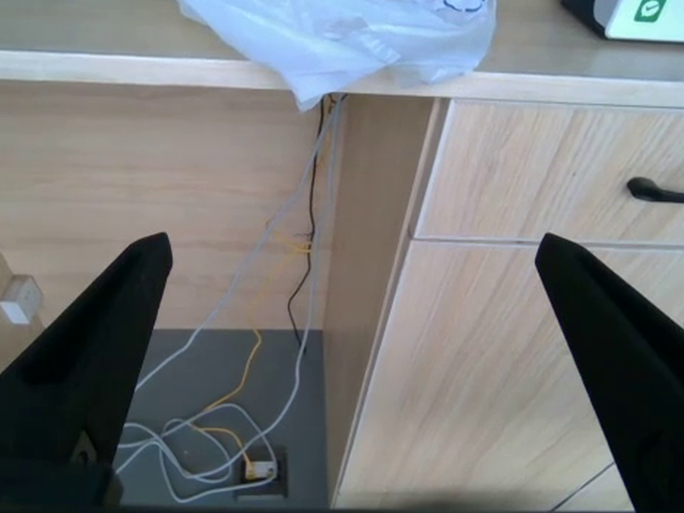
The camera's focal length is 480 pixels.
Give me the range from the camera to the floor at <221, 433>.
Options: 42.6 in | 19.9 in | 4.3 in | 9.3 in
42.6 in
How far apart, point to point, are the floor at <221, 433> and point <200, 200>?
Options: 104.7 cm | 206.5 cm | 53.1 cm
53.1 cm
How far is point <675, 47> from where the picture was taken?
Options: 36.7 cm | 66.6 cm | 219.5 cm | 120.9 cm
36.7 cm
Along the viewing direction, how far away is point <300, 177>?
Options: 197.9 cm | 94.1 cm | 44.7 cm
94.1 cm
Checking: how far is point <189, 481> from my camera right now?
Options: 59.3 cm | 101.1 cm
101.1 cm
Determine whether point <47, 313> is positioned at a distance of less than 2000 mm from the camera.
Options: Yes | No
Yes
